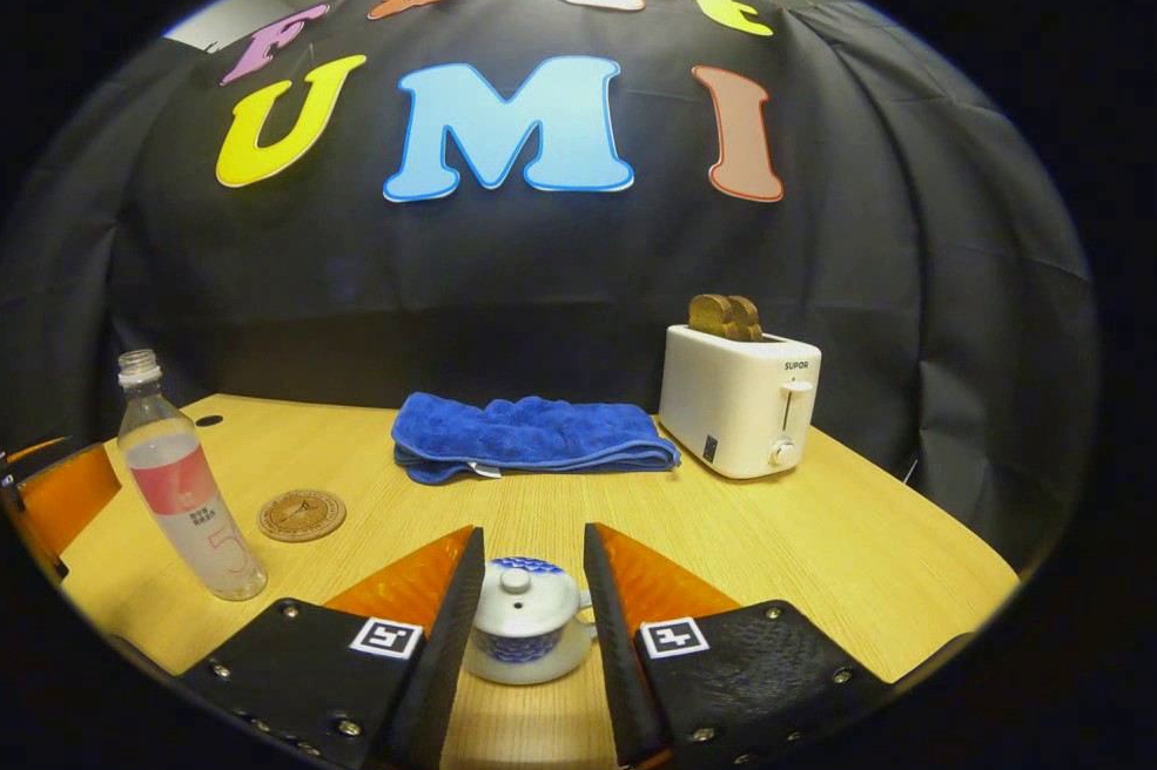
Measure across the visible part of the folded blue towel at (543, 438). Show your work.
Actual size ≈ 31.8 cm
Edge pixels: (392, 438), (664, 438)
Size in pixels = 664 − 392 = 272 px
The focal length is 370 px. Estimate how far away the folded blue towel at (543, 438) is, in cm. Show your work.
Depth = focal length × actual size ÷ size in pixels = 370 × 31.8 ÷ 272 = 43.3 cm
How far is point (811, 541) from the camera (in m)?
0.225
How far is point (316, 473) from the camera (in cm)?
36.7
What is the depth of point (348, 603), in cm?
7.7
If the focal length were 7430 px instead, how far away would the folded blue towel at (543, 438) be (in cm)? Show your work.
Depth = focal length × actual size ÷ size in pixels = 7430 × 31.8 ÷ 272 = 868.7 cm
